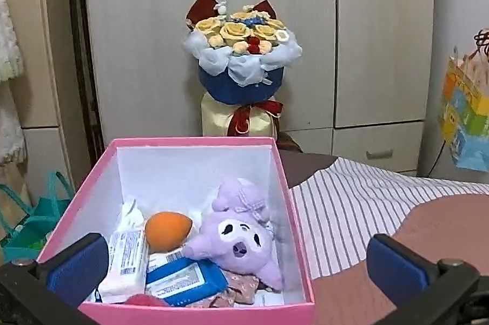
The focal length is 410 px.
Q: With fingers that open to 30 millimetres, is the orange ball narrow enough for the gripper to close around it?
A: No
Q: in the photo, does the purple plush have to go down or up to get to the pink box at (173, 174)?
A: Up
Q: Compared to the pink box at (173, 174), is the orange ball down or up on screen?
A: Down
